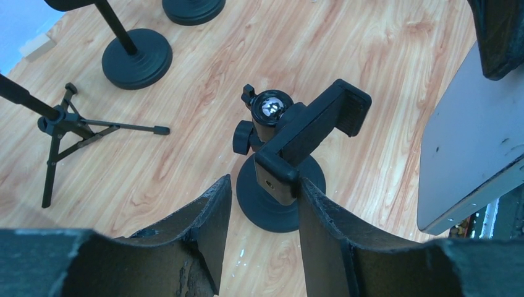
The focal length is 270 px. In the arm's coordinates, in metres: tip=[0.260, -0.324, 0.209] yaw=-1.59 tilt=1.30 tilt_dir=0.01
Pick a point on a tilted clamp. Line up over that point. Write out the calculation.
Tilted clamp: pixel (309, 126)
Where the gripper would land: (264, 182)
Error right in the picture ≈ 0.026 m
Error up in the picture ≈ 0.024 m
Picture right, in the arm's axes = (cos(yaw), sin(yaw)) = (cos(-1.59), sin(-1.59)) = (-0.019, -1.000)
Picture up, in the arm's axes = (-sin(yaw), cos(yaw)) = (1.000, -0.019)
Move = error right × picture right + error up × picture up = 0.026 × (-0.019, -1.000) + 0.024 × (1.000, -0.019) = (0.024, -0.026) m
Target = tip + move = (0.260, -0.324) + (0.024, -0.026) = (0.284, -0.350) m
Distance to move = √(0.024² + (-0.026)²) = 0.035 m
Lined up before moving (within 0.02 m)? 0.035 ≥ 0.02, so no
